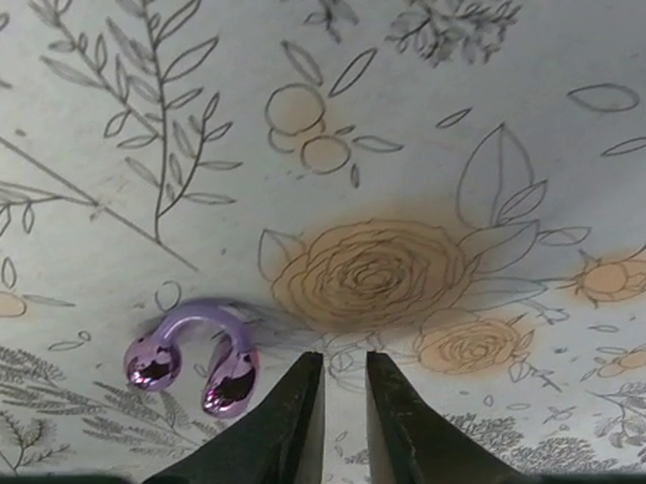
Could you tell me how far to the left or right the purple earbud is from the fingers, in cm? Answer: It's 4.2 cm to the left.
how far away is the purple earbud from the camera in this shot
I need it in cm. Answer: Its depth is about 14.0 cm.
